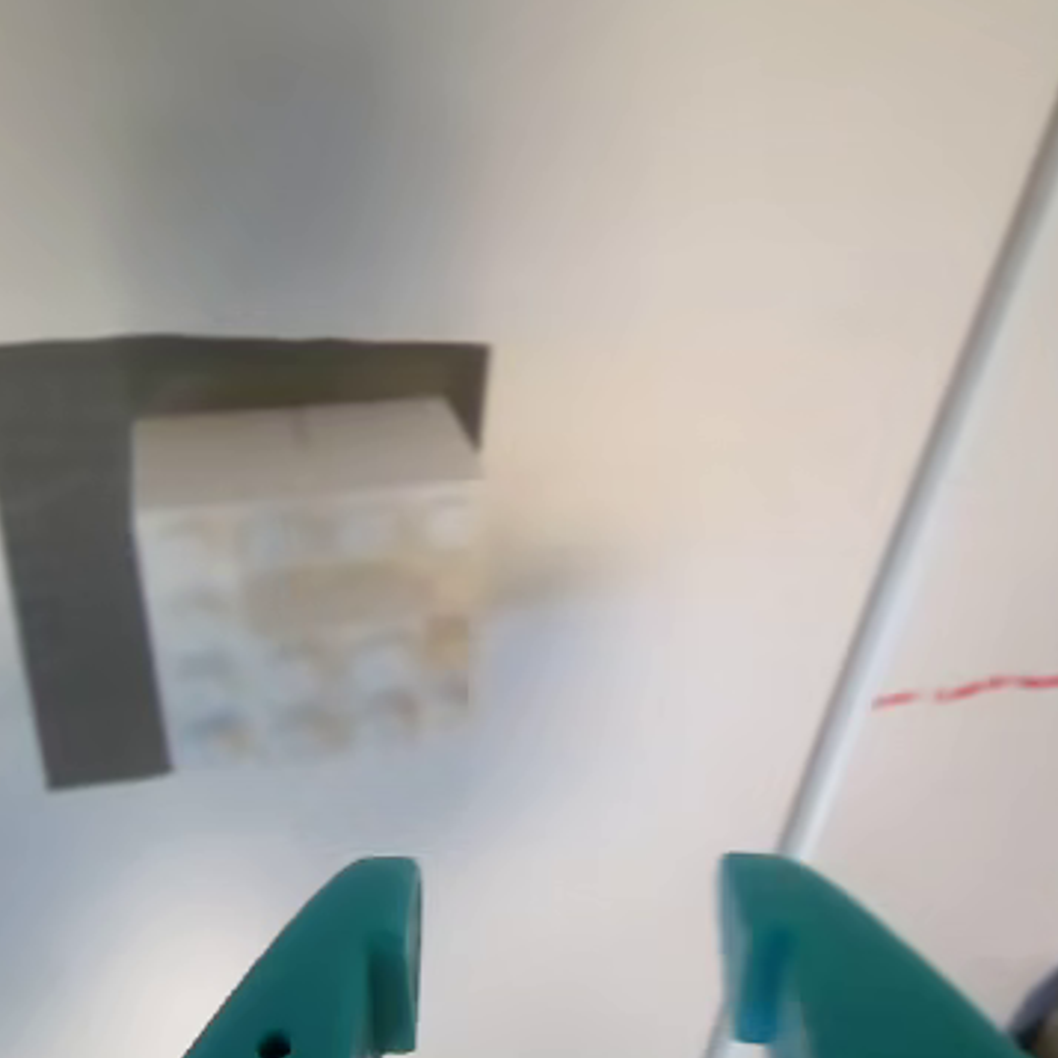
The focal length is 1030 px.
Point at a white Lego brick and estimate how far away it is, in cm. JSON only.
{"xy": [306, 534], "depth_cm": 8.9}
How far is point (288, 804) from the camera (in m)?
0.133
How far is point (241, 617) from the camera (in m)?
0.090
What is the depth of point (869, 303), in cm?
11.4
